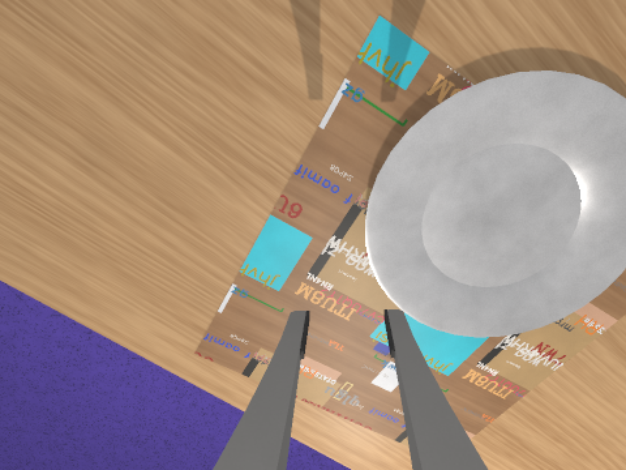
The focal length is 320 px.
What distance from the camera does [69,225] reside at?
0.900 feet

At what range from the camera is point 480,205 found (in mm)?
223

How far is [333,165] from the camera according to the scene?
0.228 meters

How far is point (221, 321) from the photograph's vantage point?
300 mm

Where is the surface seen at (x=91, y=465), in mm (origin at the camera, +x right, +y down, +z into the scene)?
(-1348, 1415, 2123)

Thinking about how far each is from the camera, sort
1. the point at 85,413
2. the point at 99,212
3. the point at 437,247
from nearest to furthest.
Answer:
the point at 437,247 < the point at 99,212 < the point at 85,413

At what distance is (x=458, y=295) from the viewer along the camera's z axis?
252mm

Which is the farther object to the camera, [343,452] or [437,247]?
[343,452]

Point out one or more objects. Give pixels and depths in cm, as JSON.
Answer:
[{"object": "plate", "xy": [513, 204], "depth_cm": 22.0}]

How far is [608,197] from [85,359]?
2118 mm

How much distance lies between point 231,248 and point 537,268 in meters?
0.244

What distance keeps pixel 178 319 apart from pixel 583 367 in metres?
0.379

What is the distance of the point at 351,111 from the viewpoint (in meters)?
0.211

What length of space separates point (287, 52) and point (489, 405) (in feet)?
1.186

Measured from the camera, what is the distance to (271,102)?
0.217 meters

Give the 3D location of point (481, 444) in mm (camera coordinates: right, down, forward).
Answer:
(186, 229, 338)

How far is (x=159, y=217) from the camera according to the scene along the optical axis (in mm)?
263

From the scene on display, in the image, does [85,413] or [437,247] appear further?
[85,413]
